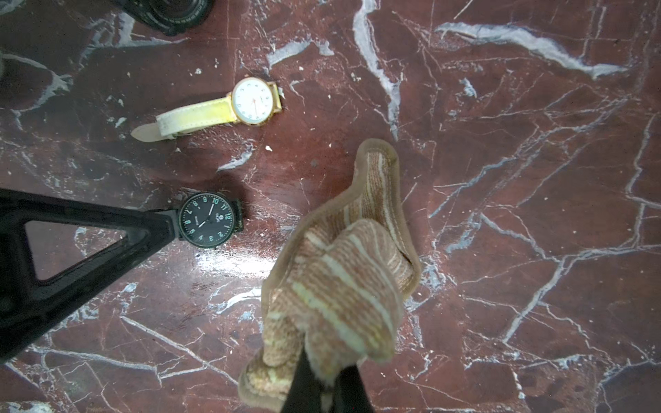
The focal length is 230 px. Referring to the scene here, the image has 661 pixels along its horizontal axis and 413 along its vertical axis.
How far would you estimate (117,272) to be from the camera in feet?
0.408

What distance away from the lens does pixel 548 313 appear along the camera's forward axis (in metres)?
0.194

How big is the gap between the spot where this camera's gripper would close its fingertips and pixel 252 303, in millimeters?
138

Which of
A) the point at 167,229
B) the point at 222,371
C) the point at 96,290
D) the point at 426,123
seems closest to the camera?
the point at 96,290

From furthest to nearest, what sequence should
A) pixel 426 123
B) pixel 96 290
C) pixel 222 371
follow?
1. pixel 222 371
2. pixel 426 123
3. pixel 96 290

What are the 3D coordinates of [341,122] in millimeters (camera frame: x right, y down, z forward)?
(13, -58, 178)

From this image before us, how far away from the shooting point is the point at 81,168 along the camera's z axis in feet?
0.653

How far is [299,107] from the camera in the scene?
0.585ft

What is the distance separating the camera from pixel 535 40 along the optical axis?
16.0 cm

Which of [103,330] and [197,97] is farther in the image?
[103,330]

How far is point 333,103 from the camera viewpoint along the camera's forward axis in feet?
0.578

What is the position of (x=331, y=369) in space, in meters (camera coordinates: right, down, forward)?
(0.002, 0.045, 0.067)

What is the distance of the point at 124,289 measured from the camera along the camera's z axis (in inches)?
8.60

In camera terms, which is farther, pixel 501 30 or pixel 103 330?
pixel 103 330

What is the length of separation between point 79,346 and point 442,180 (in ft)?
1.233

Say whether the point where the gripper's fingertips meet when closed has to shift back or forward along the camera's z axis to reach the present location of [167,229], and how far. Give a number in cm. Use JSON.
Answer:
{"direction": "forward", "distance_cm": 5.6}

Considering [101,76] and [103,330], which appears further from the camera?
[103,330]

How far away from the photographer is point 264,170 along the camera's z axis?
189 millimetres

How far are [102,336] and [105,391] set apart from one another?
61mm

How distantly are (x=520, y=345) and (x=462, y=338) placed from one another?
0.049 m

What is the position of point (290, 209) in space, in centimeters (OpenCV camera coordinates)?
(-2.8, 0.5, 19.3)

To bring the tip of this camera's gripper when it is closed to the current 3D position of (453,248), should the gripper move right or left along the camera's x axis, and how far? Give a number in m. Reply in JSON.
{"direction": "right", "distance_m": 0.105}

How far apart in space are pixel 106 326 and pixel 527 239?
0.387m

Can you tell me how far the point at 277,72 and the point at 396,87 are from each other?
90 mm

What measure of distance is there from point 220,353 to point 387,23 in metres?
0.298

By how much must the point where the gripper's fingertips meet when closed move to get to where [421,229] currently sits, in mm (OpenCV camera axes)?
(78, -31, 94)

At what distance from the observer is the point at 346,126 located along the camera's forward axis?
0.178 meters
